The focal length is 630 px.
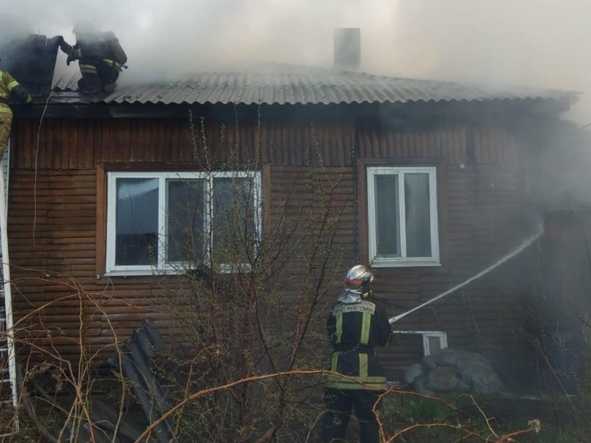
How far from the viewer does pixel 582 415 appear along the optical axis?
16.4ft

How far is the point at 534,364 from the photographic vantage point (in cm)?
722

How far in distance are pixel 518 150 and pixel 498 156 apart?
0.29m

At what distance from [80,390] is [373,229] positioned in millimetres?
5625

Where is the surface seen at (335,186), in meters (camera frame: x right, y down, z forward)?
(0.28, -0.25, 4.45)

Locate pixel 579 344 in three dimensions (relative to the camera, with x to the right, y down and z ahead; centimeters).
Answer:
(313, 136, 685)

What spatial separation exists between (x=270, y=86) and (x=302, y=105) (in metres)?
1.34

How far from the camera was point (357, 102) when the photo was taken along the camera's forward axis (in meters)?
7.31

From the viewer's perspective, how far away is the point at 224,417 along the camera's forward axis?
3.76 meters

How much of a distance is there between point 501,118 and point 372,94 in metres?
1.70

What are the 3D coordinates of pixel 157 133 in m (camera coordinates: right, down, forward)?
(-1.65, -1.06, 7.60)

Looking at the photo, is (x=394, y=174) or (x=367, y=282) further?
(x=394, y=174)

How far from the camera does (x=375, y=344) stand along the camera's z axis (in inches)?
215

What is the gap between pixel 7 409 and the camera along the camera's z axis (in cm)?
411

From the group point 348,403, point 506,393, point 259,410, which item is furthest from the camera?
point 506,393

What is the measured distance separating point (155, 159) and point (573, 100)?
5195 mm

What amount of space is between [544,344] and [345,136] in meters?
3.34

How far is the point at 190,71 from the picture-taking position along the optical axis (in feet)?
34.1

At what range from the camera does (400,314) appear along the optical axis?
7511 mm

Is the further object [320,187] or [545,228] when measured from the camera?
[545,228]

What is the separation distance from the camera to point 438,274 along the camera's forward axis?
766cm

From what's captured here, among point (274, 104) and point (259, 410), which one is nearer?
point (259, 410)

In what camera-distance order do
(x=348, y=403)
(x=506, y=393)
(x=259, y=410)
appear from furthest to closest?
(x=506, y=393), (x=348, y=403), (x=259, y=410)
